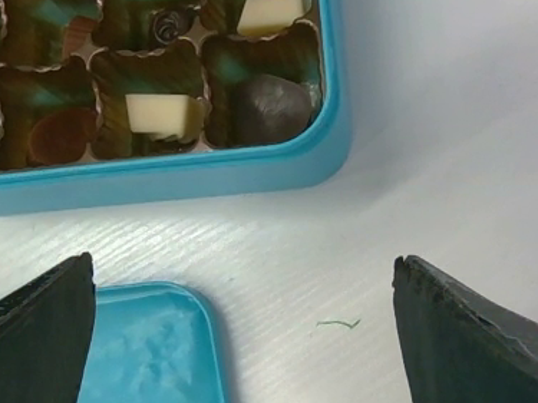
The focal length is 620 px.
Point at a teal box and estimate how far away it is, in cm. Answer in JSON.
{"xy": [12, 10], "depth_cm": 25.2}
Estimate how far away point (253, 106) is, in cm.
24.0
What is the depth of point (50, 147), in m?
0.253
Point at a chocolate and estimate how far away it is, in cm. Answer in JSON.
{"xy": [62, 132], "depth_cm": 25.6}
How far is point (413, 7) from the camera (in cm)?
25.7
